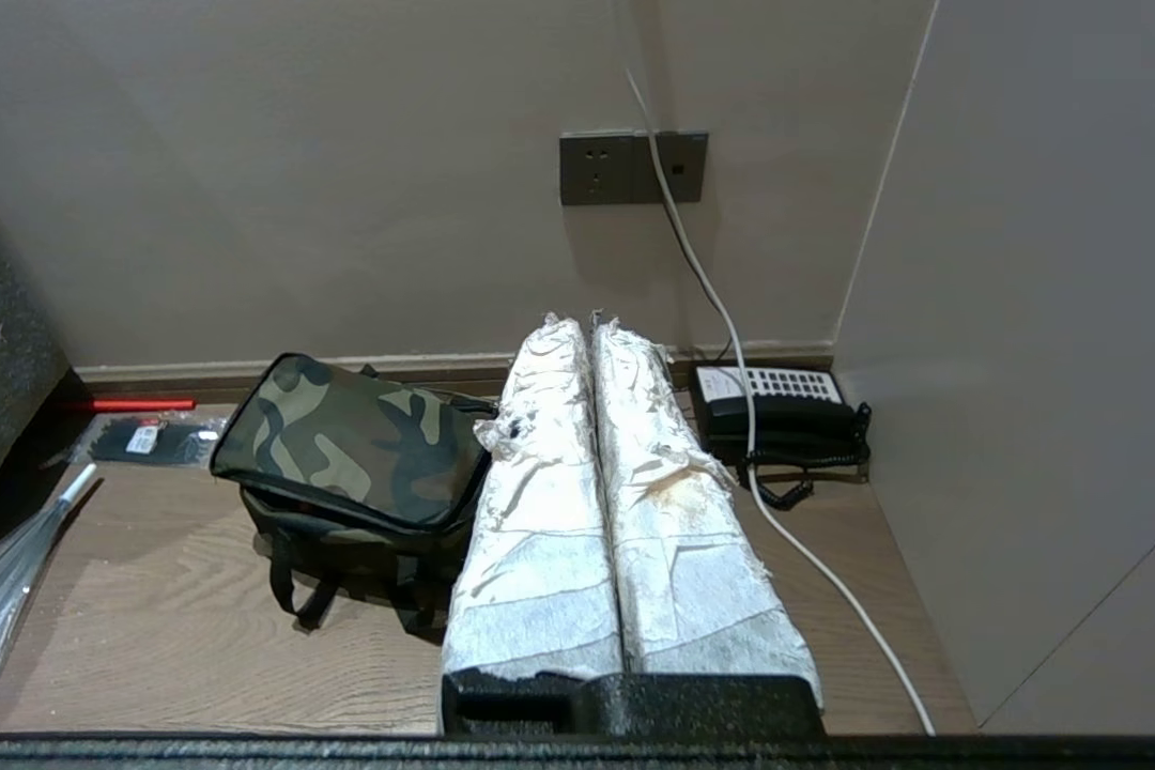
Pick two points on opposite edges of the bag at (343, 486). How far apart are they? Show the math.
Physical size ≈ 31.8 cm
Opposite edges: (302, 627), (376, 374)
Size in the image = √((376 − 302)² + (627 − 374)²) = 264 px
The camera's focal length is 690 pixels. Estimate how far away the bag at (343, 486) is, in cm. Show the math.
Distance = focal length × physical size / size in the image = 690 × 31.8 / 264 = 83.1 cm
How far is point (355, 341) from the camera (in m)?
1.055
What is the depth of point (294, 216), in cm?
90.6
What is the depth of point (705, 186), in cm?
87.4
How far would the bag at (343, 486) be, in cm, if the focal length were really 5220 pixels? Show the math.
Distance = focal length × physical size / size in the image = 5220 × 31.8 / 264 = 628.8 cm
